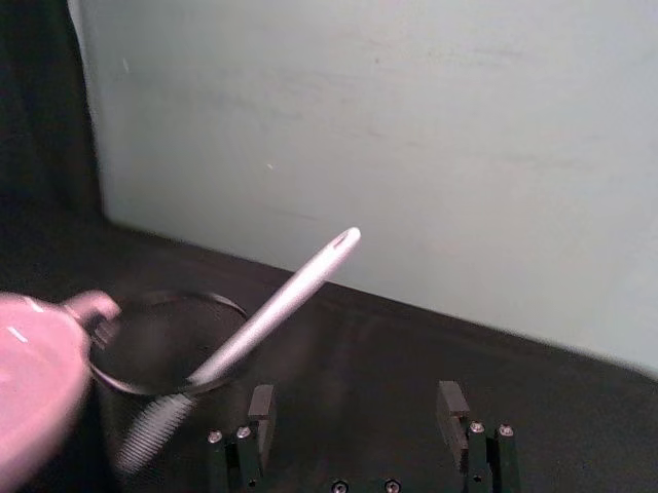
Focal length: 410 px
What's the range from the camera to the spoon at (280, 301)?
[a] 34.8 centimeters
[b] 20.4 centimeters
b
Find the depth of the cup at (163, 361).
[a] 25.4 centimeters
[b] 18.0 centimeters
a
what depth is point (487, 154) at
[a] 66.9 centimeters
[b] 244.2 centimeters
[c] 127.8 centimeters
a
How far away does point (179, 30) sit from the point where this was shot?
[a] 25.3 centimeters
[b] 74.4 centimeters
[c] 127.6 centimeters
[d] 43.4 centimeters
b
What's the 3D distance point (275, 139) to the spoon at (280, 301)?
[a] 61.6 centimeters
[b] 38.3 centimeters
[c] 23.8 centimeters
a
Is it more than 60 centimeters from the camera to point (71, 476)?
[a] Yes
[b] No
b
Give me the direct distance from point (145, 191) to point (71, 476).
[a] 169.0 centimeters
[b] 74.8 centimeters
[c] 112.4 centimeters
b
How far away does point (207, 240) sit from the point where this was shot?
[a] 91.0 centimeters
[b] 60.8 centimeters
a
